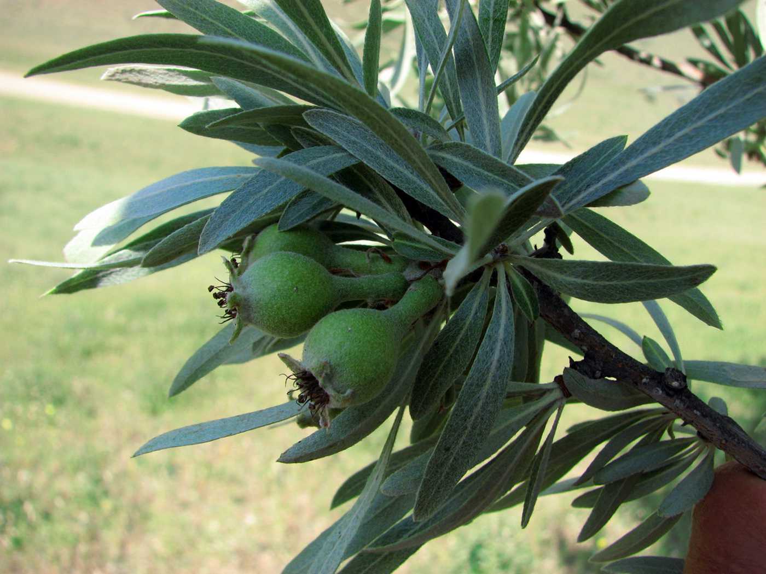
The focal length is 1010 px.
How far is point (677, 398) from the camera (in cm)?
22.5
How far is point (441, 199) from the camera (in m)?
0.201
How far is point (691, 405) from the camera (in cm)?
22.6
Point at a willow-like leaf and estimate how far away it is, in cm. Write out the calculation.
Pixel: (470, 409)
Edge pixels: (422, 519), (503, 269)
Size in pixels = sqrt((503 - 422)**2 + (519 - 269)**2) = 263 px
True size ~ 5.2 cm
Depth = focal length * true size / size in pixels = 1010 * 5.2 / 263 = 20.0 cm
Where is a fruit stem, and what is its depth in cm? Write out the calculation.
Pixel: (416, 302)
Edge pixels: (394, 320), (438, 282)
Size in pixels = sqrt((438 - 394)**2 + (320 - 282)**2) = 58 px
True size ~ 1.2 cm
Depth = focal length * true size / size in pixels = 1010 * 1.2 / 58 = 20.9 cm
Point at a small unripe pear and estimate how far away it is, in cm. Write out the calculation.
Pixel: (297, 292)
Edge pixels: (214, 297), (406, 283)
Size in pixels = sqrt((406 - 214)**2 + (297 - 283)**2) = 193 px
True size ~ 3.7 cm
Depth = focal length * true size / size in pixels = 1010 * 3.7 / 193 = 19.4 cm
